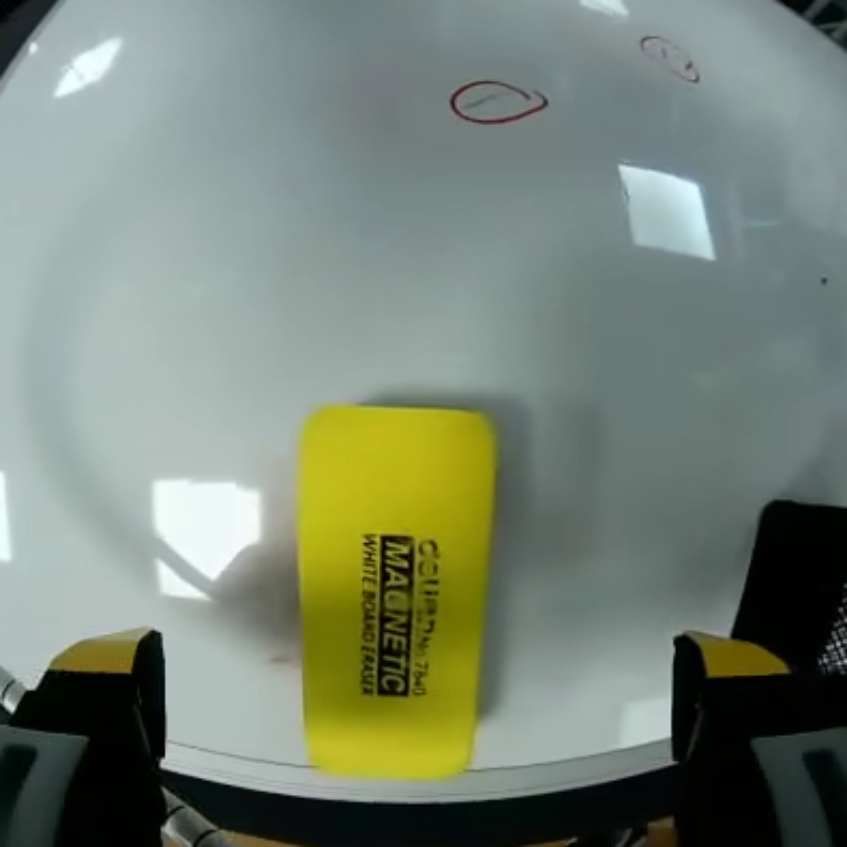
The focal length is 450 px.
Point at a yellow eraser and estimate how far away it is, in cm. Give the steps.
Position in the image: (395, 479)
Endpoints: (301, 593), (485, 593)
Size in the image = 485 − 301 = 184 px
Actual size ≈ 4.7 cm
Distance = focal length × actual size / size in the image = 450 × 4.7 / 184 = 11.5 cm
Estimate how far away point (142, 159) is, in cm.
13.7
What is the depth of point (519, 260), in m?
0.140
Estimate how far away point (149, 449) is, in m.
0.135
